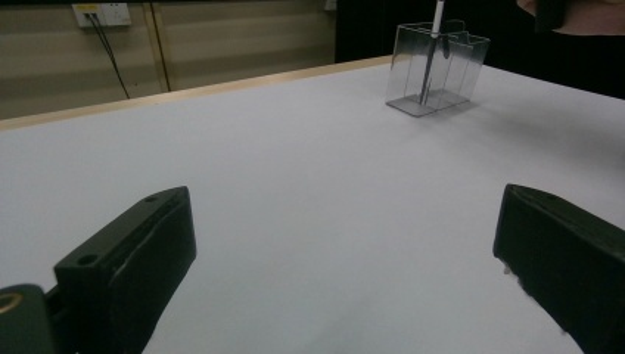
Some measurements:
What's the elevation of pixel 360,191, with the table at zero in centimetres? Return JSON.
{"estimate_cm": 0.0}
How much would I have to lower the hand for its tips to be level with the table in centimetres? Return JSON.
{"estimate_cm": 9.5}
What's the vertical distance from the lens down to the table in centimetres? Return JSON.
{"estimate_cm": 16.6}
